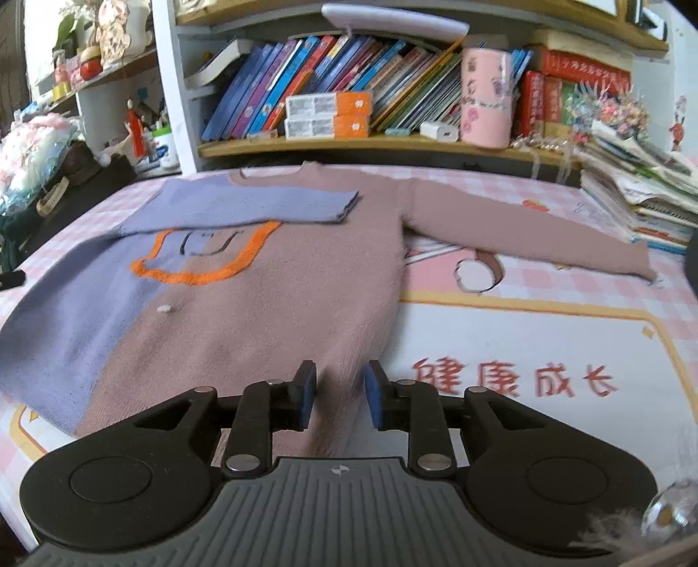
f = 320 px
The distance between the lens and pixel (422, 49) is 445 millimetres.
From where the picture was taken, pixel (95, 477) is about 42 millimetres away.
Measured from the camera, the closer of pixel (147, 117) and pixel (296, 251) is pixel (296, 251).
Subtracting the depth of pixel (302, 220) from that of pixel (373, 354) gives -152 millimetres.
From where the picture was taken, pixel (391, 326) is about 210 millimetres away.
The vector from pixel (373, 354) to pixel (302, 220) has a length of 191 millimetres.
